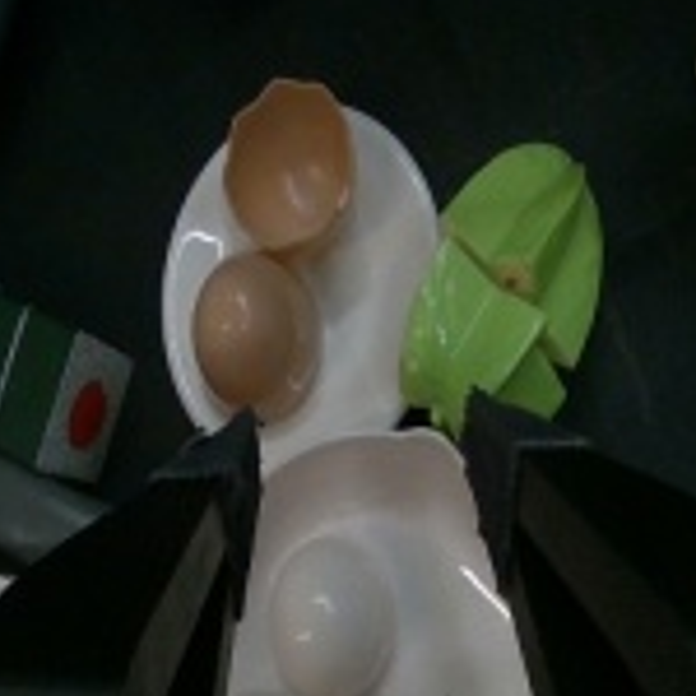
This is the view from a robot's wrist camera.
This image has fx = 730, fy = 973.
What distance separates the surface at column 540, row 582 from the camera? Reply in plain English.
In this image, the depth of the surface at column 540, row 582 is roughly 12.3 centimetres.
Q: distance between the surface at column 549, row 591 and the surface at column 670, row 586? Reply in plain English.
Measured point to point, the surface at column 549, row 591 and the surface at column 670, row 586 are 4.0 centimetres apart.
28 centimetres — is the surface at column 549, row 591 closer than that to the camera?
yes
